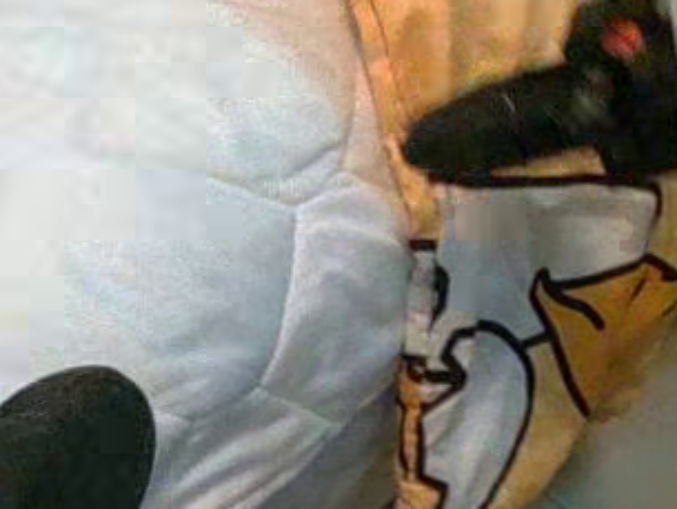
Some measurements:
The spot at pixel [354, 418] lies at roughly 446 mm from the camera.
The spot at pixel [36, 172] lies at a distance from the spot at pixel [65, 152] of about 16 mm.
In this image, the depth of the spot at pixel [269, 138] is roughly 416 mm.
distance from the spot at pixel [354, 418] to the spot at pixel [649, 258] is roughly 205 mm
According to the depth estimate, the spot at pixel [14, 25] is 428 mm from the camera.
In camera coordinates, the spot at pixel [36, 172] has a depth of 377 mm.
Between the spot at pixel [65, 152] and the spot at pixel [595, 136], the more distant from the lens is the spot at pixel [65, 152].
